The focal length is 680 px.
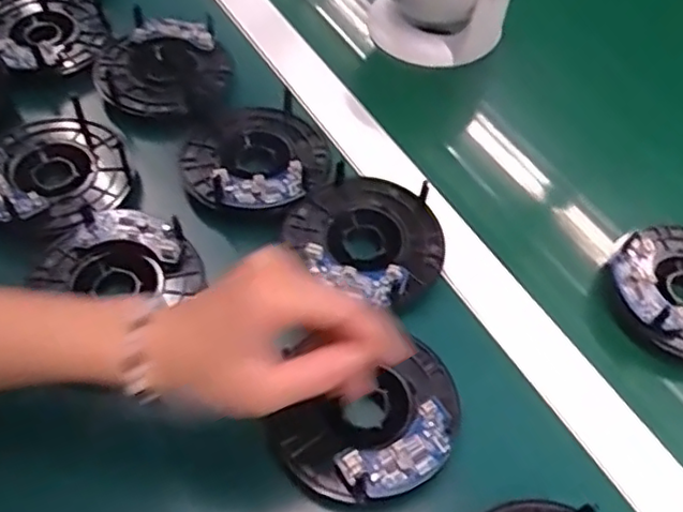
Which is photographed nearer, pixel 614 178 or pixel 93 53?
pixel 93 53

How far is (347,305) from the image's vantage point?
29.4 cm

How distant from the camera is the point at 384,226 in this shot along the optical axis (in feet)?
1.469

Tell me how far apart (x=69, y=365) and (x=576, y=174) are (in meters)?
0.849

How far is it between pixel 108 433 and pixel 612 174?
2.680 feet

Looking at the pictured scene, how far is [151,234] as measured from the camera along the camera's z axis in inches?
16.74

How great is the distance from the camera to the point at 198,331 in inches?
11.71

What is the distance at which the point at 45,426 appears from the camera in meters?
0.378

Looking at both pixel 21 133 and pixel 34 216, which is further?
pixel 21 133

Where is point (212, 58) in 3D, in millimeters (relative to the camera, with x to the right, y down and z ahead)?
(-101, -156, 540)

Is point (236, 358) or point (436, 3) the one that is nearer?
point (236, 358)

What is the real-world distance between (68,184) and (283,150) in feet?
0.482

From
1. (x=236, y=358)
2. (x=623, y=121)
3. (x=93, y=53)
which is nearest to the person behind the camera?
(x=236, y=358)

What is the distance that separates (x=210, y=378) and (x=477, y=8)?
1.273ft

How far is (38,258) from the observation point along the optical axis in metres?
0.422

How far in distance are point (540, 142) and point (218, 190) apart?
2.195 ft

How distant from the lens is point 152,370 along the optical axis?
305 mm

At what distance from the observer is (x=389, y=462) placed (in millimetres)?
350

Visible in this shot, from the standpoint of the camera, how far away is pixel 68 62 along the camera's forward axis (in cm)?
53.2

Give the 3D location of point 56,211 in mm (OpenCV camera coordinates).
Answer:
(-182, -28, 440)

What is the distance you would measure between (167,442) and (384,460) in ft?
0.419

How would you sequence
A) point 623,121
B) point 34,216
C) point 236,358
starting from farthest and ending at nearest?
point 623,121 > point 34,216 > point 236,358

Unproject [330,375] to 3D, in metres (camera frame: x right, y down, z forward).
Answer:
(-0.005, 0.053, 0.302)
